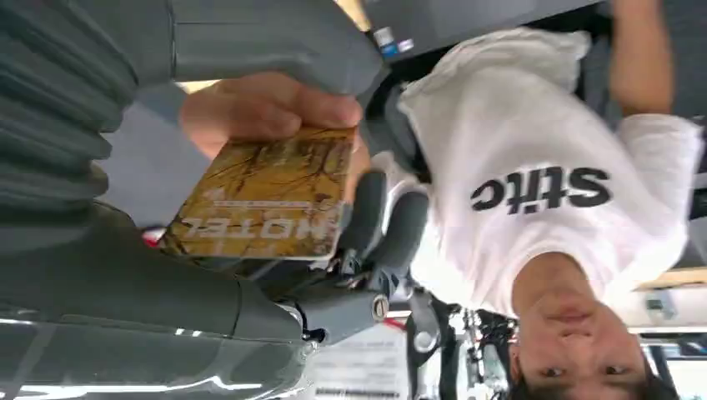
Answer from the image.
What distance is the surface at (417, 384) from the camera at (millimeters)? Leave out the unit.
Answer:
1634
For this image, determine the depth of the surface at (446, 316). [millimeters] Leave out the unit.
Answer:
1831
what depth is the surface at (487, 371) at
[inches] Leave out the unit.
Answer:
156.8
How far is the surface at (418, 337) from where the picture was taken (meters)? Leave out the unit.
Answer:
1.665
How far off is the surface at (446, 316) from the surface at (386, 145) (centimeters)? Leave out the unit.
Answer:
119.5
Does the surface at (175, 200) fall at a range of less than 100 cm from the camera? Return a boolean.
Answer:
false
